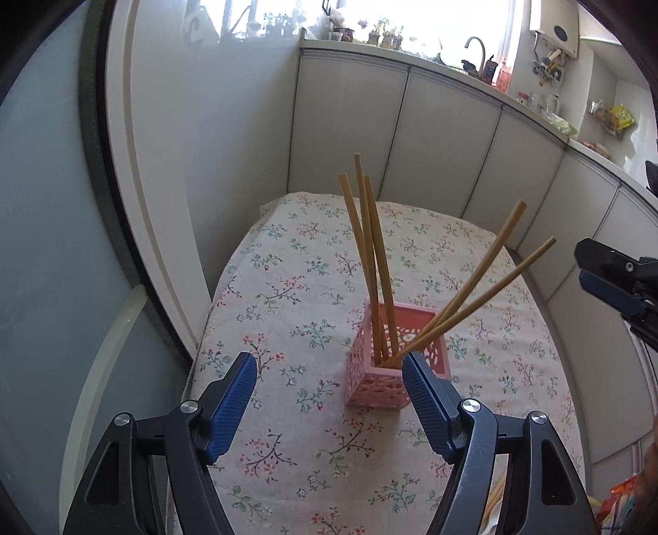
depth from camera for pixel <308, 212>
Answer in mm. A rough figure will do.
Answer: 531 millimeters
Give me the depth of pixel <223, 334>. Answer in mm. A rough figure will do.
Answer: 279 millimeters
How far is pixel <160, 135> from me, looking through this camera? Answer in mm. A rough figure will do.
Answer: 140 millimeters
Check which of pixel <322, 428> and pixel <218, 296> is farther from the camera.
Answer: pixel <218, 296>
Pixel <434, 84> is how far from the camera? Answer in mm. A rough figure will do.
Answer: 713 millimeters
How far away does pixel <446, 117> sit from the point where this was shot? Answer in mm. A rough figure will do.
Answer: 789 millimeters
